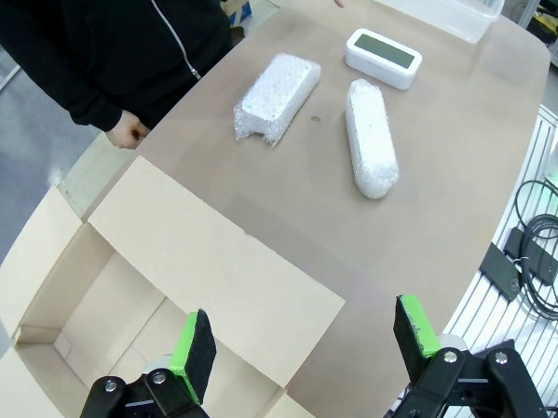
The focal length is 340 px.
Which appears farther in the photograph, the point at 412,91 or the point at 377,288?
the point at 412,91

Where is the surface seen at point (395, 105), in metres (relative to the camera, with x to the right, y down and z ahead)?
(0.206, -0.185, 0.555)

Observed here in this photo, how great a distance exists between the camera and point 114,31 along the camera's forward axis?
48.7 centimetres

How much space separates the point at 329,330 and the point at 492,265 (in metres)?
0.38

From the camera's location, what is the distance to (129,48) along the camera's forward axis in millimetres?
532

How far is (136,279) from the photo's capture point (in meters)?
0.49

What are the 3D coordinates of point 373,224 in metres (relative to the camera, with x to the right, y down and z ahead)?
(0.141, 0.024, 0.493)

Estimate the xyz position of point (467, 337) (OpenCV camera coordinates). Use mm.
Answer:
(366, 249, 551)

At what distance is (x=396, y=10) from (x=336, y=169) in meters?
0.44

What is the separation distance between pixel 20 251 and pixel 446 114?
2.508ft

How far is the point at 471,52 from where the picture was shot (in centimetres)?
58.5

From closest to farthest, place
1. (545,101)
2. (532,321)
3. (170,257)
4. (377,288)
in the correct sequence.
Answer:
1. (170,257)
2. (377,288)
3. (532,321)
4. (545,101)

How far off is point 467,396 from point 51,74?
0.69m

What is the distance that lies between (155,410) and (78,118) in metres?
0.70

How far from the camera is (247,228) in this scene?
51.1 cm

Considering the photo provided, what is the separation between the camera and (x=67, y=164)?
1.67 m

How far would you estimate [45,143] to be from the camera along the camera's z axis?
174.5 cm

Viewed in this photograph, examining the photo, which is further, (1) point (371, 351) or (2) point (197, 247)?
(1) point (371, 351)

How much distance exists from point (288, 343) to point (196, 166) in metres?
0.34

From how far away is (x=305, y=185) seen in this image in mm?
523

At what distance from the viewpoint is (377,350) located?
434 millimetres

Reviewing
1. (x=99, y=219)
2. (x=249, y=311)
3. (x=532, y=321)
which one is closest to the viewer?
(x=249, y=311)

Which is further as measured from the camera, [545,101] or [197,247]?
[545,101]
